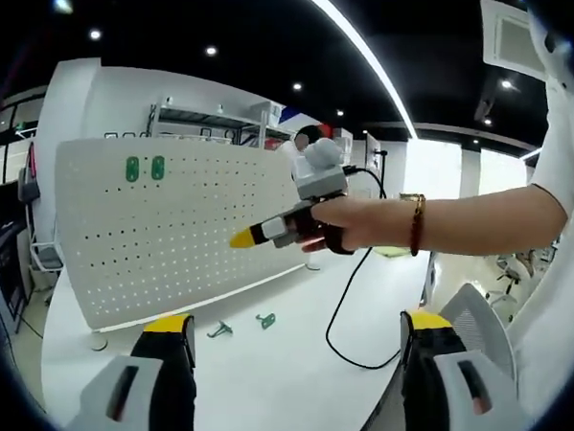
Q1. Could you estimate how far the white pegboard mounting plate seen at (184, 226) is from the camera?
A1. 37.4 centimeters.

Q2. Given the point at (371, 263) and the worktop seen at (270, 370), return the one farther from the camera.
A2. The more distant is the point at (371, 263).

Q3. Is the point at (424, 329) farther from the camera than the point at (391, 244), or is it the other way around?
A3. It would be the point at (391, 244).

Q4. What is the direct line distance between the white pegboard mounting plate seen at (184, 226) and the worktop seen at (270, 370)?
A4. It's about 31.6 centimeters.

